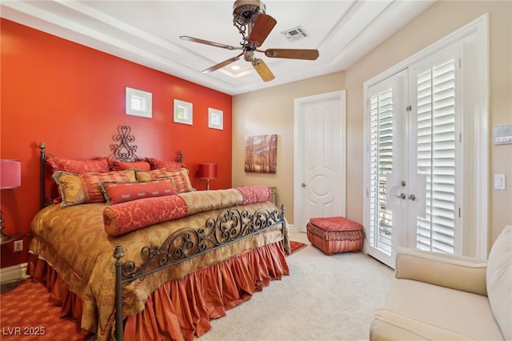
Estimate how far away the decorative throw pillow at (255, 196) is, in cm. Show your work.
Edge pixels: (241, 195), (271, 191)
Real span ≈ 32.1 cm
Span in the image = sqrt((271 - 241)^2 + (195 - 191)^2) = 30 px
Focal length ≈ 230 px
Depth = focal length * real span / span in the image = 230 * 32.1 / 30 = 246.1 cm
